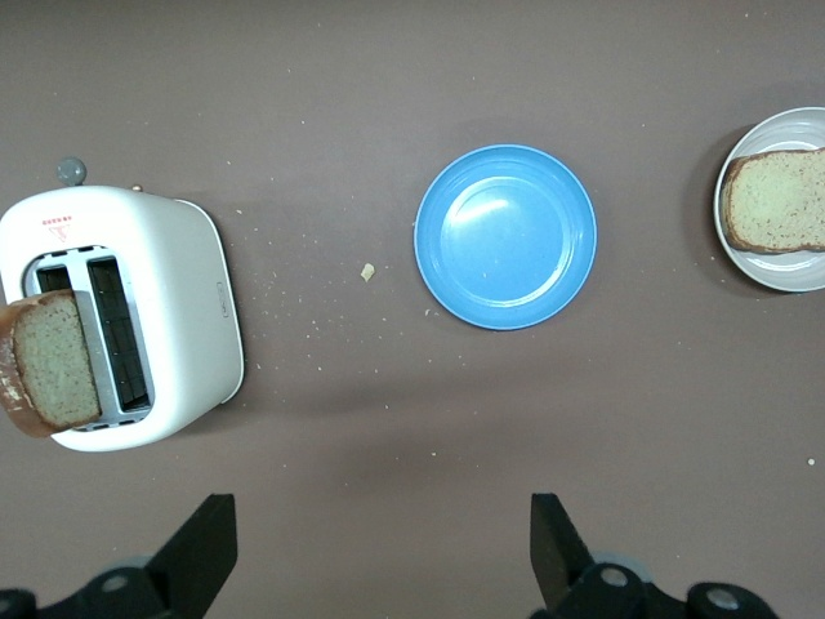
(1) What would it take, sideways and vertically, for the arm to point at the toaster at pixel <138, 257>? I need it in millimetres. Count left and up as positive.
Solution: +216, +88
(2) Am I, at my fingertips, closer than 200 mm to the slice at pixel <47, 381>? Yes or no?
Solution: no
